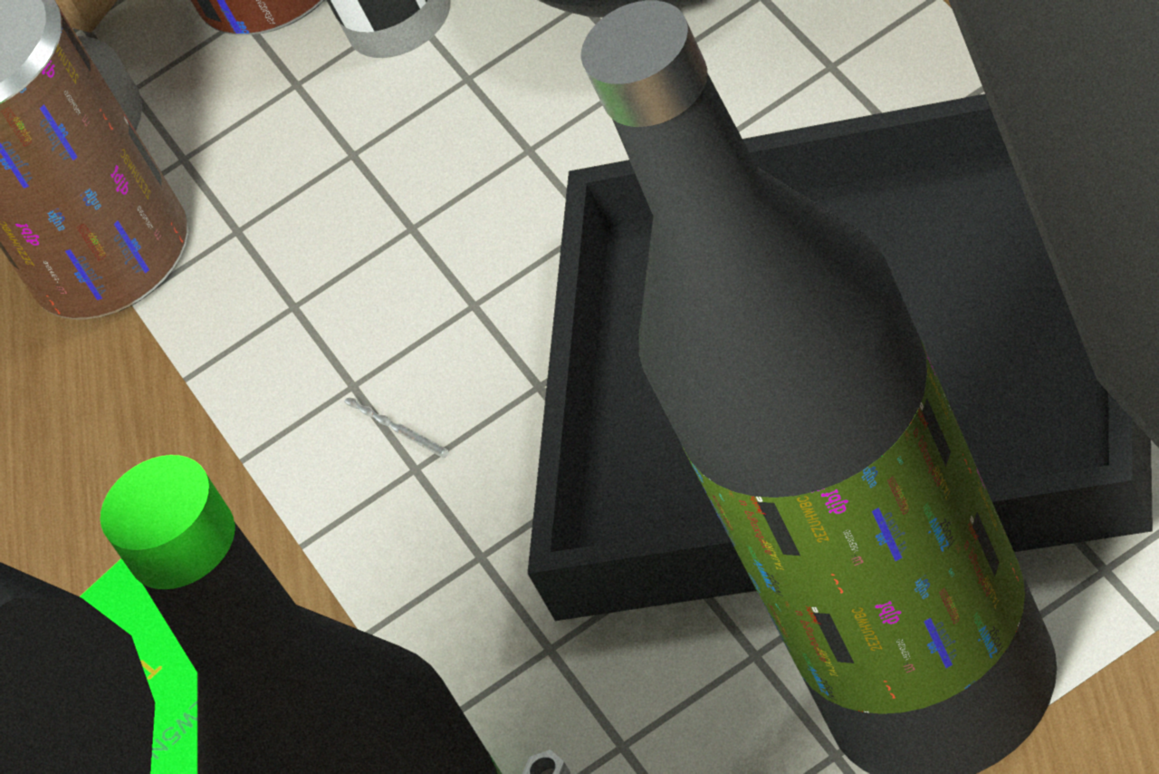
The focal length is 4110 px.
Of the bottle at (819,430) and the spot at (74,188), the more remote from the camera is the spot at (74,188).
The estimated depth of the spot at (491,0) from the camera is 1.59 m.
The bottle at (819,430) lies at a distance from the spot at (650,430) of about 0.26 m.
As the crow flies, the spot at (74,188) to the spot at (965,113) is 0.33 m.
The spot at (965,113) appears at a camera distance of 1.42 m.
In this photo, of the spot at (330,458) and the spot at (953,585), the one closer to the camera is the spot at (953,585).
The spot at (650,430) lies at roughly 1.41 m from the camera.
